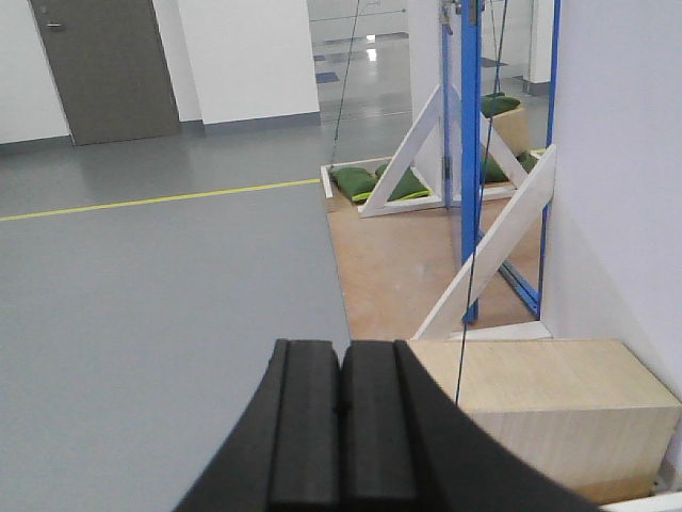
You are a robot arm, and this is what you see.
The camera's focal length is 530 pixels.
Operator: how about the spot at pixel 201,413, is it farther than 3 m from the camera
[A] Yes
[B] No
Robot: B
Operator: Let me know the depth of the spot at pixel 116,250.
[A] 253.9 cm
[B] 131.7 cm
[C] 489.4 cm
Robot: A
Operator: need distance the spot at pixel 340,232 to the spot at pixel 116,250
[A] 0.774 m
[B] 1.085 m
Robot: B
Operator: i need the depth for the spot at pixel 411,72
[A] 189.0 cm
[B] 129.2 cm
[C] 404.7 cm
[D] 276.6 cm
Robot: D
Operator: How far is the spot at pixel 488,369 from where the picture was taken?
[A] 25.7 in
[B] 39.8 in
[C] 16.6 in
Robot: B
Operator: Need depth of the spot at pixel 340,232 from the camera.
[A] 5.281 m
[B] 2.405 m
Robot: B
